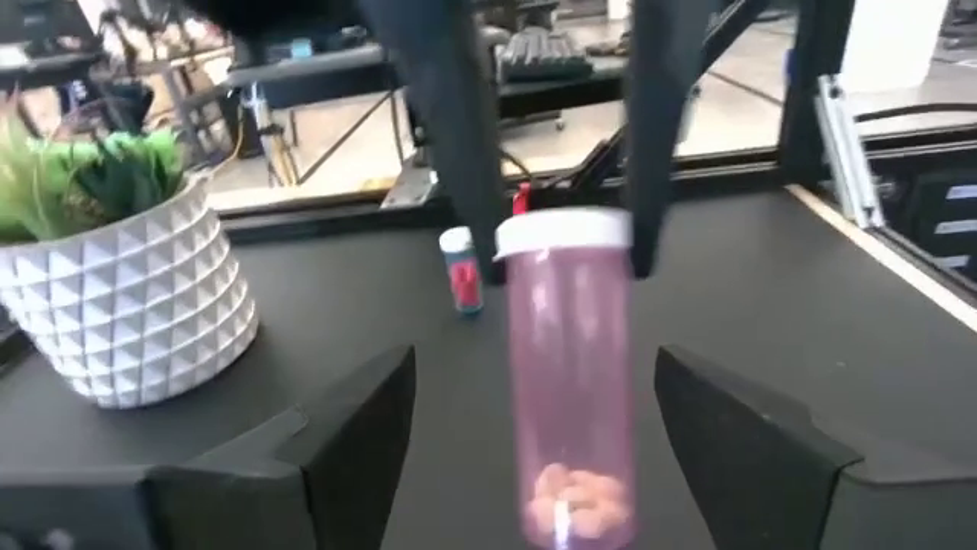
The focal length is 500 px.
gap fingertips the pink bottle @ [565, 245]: 1.2 in.
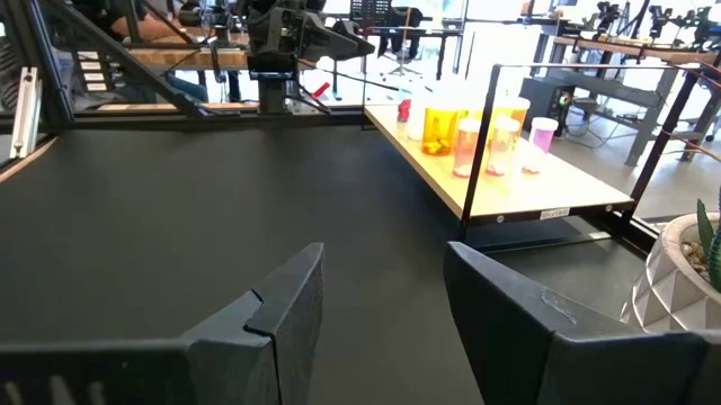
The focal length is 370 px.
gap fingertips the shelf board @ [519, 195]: 12.3 in.
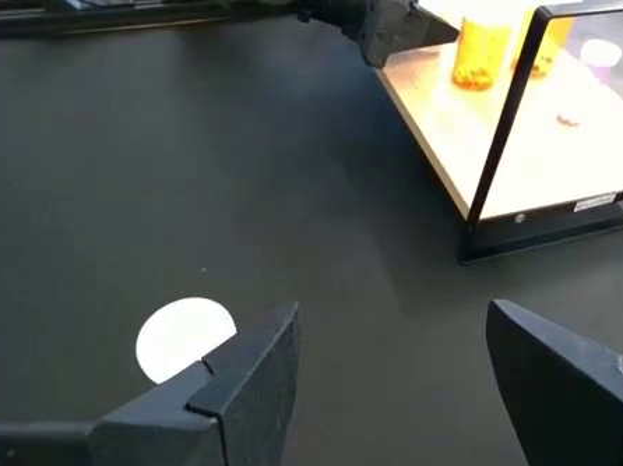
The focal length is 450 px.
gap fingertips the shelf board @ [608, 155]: 12.1 in.
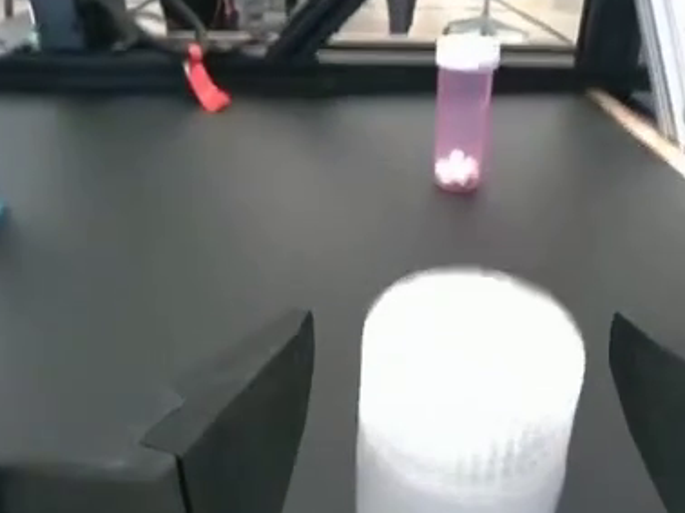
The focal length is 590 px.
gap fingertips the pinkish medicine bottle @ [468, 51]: 6.4 in.
